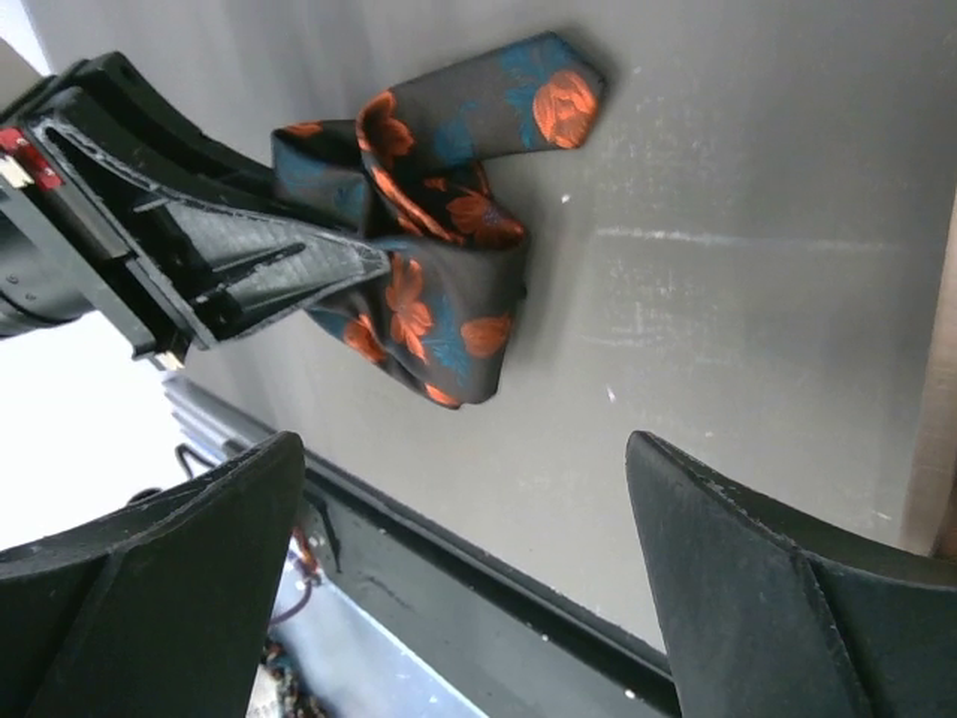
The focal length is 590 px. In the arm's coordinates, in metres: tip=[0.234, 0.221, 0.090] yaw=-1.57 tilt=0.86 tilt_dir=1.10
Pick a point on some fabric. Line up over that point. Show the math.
Fabric: at (394, 175)
Spot straight below the gripper: (636, 343)
Error right in the image ~ -0.090 m
Error up in the image ~ 0.044 m
Image right, in the arm's axes = (cos(yaw), sin(yaw)) = (cos(-1.57), sin(-1.57)) = (0.001, -1.000)
Image up, in the arm's axes = (-sin(yaw), cos(yaw)) = (1.000, 0.001)
Move = error right * image right + error up * image up = -0.090 * (0.001, -1.000) + 0.044 * (1.000, 0.001) = (0.044, 0.090) m
New position = tip + move = (0.234, 0.221) + (0.044, 0.090) = (0.278, 0.311) m
Length of the move = sqrt(0.044**2 + 0.090**2) = 0.100 m
Already lined up (within 0.02 m)? 0.100 >= 0.02, so no
